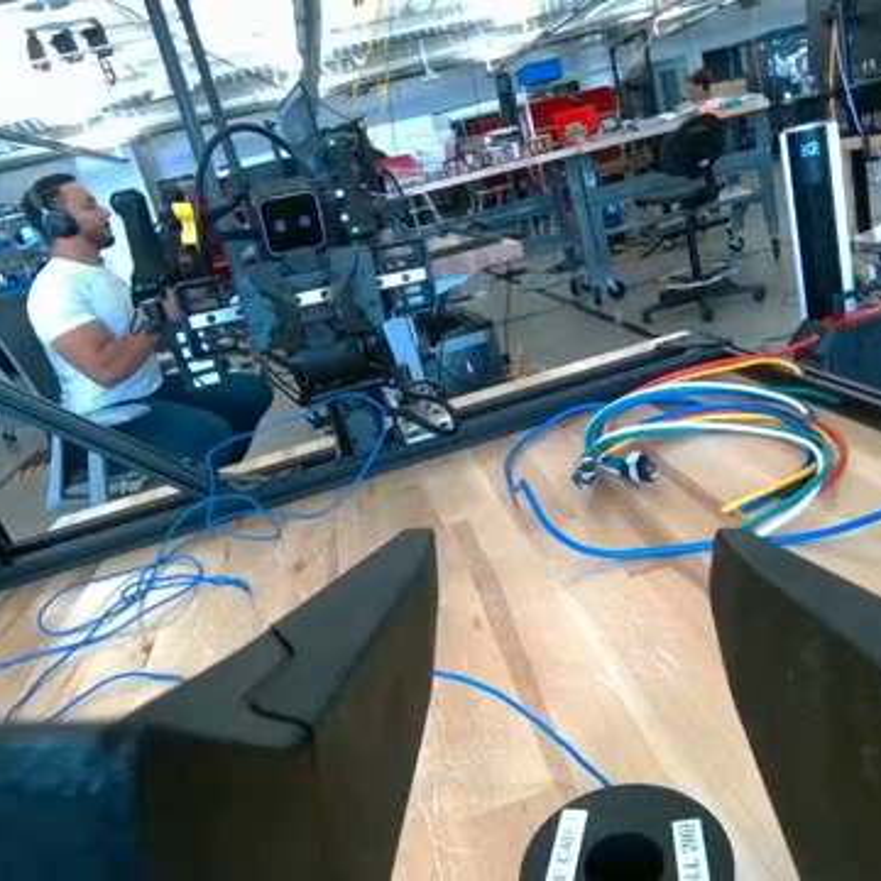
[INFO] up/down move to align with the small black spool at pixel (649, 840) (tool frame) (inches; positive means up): -6.3
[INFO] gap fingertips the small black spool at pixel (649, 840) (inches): 7.5
